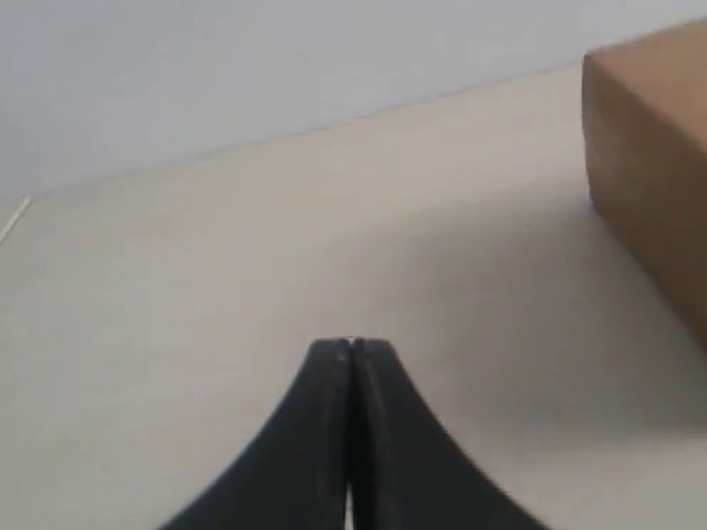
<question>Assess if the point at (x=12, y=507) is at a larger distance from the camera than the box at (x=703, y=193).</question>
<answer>Yes.</answer>
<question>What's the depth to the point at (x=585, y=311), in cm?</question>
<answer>Roughly 39.9 cm.</answer>
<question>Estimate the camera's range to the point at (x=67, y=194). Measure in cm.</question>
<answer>Roughly 70.6 cm.</answer>
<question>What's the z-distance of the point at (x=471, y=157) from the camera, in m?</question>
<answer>Roughly 0.566 m.</answer>
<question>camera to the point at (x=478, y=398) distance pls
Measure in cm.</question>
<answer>Roughly 37.0 cm.</answer>
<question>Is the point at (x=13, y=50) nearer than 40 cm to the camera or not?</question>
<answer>No.</answer>
